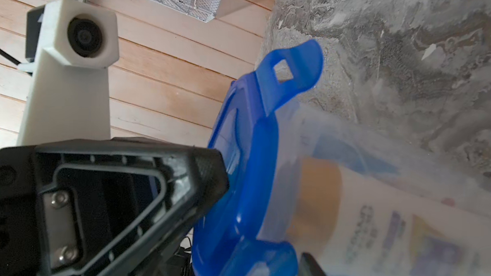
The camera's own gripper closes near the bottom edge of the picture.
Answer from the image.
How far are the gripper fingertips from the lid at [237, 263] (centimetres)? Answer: About 0.4 centimeters
